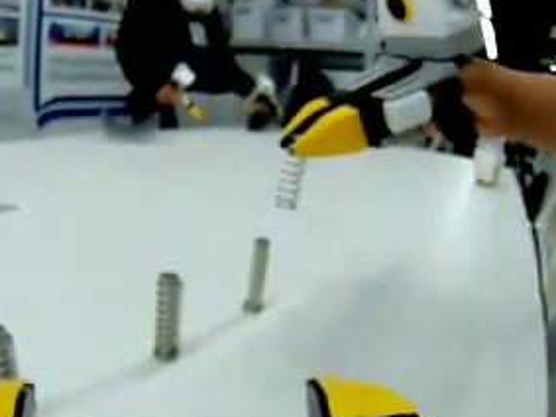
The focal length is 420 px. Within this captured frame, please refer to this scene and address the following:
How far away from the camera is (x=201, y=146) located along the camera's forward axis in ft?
3.602

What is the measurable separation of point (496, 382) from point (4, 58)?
7.706 ft

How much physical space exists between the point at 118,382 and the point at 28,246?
0.221m

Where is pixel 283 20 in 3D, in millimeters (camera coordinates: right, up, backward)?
(95, 1282, -2698)

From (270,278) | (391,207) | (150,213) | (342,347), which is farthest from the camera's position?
(391,207)

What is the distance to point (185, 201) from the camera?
582 mm

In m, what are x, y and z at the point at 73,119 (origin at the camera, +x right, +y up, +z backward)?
(-1.195, 0.536, -2.218)

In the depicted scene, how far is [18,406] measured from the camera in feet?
0.254

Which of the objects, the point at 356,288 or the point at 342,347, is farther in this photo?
the point at 356,288

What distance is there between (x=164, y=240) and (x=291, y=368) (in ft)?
0.756

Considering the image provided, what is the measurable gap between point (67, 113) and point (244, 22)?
1.445 meters

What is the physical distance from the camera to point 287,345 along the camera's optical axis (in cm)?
28.2

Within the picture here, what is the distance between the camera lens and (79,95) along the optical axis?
7.253 ft

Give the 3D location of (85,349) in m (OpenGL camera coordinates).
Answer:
(-0.117, -0.092, -0.234)

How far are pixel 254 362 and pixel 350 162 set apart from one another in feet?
2.943

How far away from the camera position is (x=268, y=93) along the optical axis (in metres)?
1.714

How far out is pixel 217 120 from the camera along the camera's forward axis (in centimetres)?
172.1

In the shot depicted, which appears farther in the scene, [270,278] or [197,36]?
[197,36]

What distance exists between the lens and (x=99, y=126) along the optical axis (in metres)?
2.382

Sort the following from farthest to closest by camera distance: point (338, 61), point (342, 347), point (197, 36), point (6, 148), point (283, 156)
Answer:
point (338, 61), point (197, 36), point (283, 156), point (6, 148), point (342, 347)

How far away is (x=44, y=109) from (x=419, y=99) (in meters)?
2.311

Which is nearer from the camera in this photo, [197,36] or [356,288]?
[356,288]

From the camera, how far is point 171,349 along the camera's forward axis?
24.3 centimetres
